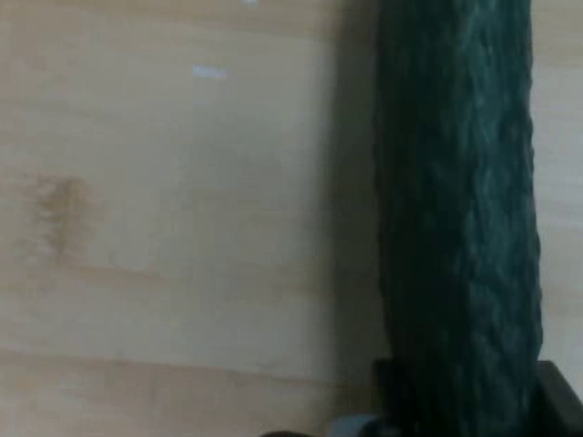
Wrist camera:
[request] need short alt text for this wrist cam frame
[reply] Dark green cucumber over a wooden surface
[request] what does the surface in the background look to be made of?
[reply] It looks like light-coloured wood or bamboo.
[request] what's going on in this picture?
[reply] A long, bumpy dark green cucumber is seen up close above a light wooden surface, with dark gripper parts at the bottom edge.
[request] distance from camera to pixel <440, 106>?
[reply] Somewhere near 0.169 metres.
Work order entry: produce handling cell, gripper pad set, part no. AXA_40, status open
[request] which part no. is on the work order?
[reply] AXA_40
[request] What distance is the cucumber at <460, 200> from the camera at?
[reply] Around 0.162 metres.
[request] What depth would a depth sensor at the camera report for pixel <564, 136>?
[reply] The camera is 0.233 metres from pixel <564, 136>.
